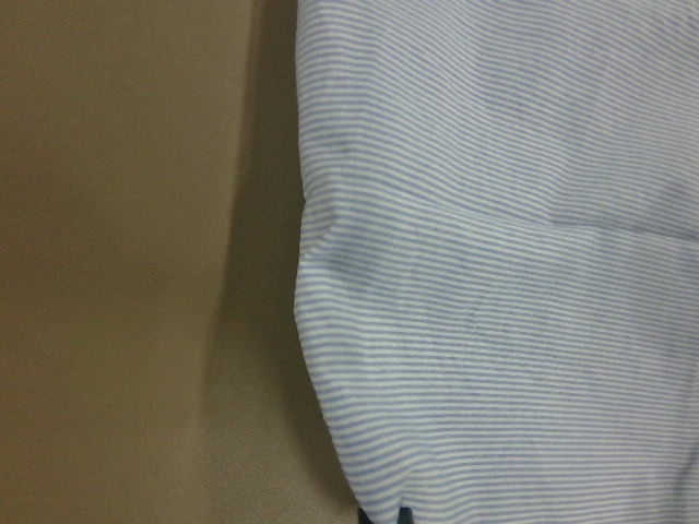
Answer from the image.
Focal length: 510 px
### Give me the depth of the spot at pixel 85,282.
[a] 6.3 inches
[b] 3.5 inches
[a]

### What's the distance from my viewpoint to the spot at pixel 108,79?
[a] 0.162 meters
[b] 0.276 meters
[a]

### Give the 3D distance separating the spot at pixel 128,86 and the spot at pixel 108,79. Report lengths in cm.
0.6 centimeters

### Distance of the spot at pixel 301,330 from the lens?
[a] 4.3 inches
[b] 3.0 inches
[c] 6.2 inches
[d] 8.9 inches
[c]

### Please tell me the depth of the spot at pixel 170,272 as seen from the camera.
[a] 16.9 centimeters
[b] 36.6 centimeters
[a]

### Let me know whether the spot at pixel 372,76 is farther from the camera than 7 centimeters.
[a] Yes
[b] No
[a]

